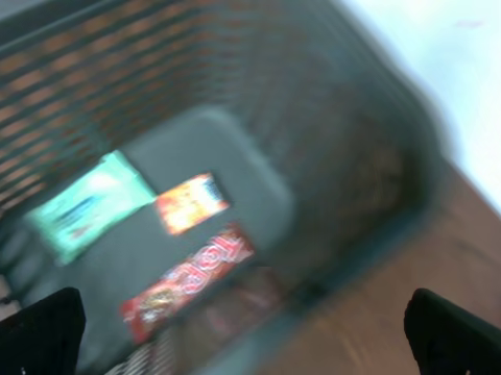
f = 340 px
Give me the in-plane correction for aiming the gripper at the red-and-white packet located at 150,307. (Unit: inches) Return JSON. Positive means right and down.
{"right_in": -4.3, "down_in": 9.2}
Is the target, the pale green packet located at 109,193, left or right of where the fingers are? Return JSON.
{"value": "left"}
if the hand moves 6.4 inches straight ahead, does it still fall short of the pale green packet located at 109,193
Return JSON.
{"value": true}
